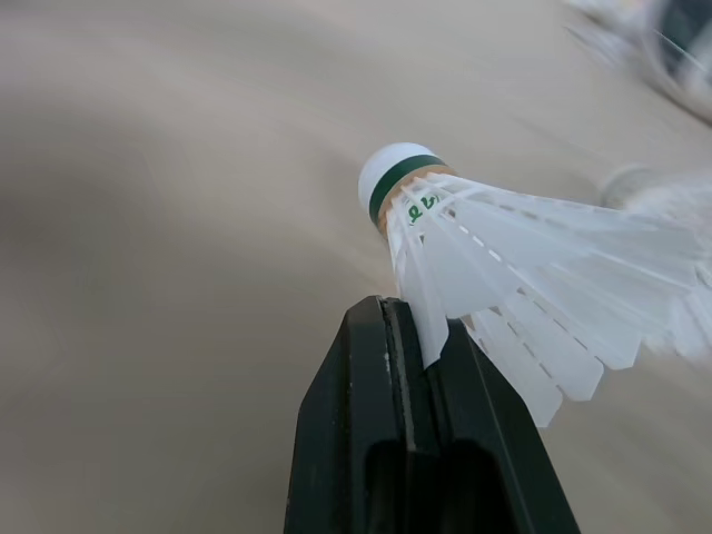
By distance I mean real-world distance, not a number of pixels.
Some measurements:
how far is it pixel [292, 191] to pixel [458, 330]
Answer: 3.8 inches
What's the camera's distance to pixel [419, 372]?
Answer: 2.6 inches
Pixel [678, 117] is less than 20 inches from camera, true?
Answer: yep
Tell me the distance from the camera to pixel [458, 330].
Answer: 2.9 inches
